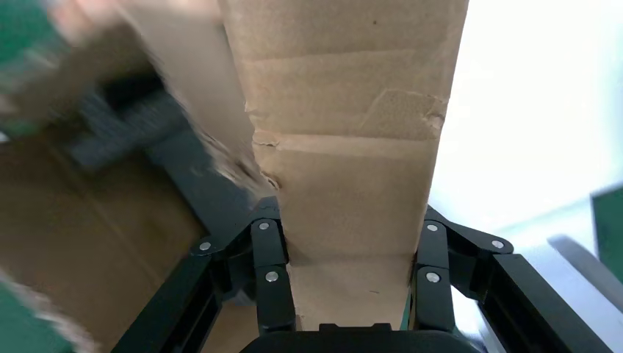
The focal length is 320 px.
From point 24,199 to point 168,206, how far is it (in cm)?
22.8

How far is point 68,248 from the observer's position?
1.290 ft

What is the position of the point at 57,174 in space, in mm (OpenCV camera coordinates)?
(-333, -7, 413)

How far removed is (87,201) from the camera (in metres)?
0.44

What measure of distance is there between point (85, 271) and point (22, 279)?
0.232 feet

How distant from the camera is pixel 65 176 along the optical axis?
42.2 centimetres

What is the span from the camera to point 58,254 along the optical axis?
0.38 metres

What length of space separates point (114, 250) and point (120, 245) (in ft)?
0.04

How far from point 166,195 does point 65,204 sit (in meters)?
0.18

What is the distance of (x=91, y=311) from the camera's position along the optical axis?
0.39m

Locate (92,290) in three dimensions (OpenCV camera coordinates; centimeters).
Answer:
(-27.9, 14.0, 40.2)

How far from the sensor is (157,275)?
1.677 ft

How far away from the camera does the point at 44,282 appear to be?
1.157 ft

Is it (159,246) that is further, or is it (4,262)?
(159,246)

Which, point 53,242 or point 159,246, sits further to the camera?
point 159,246

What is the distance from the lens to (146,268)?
0.49m
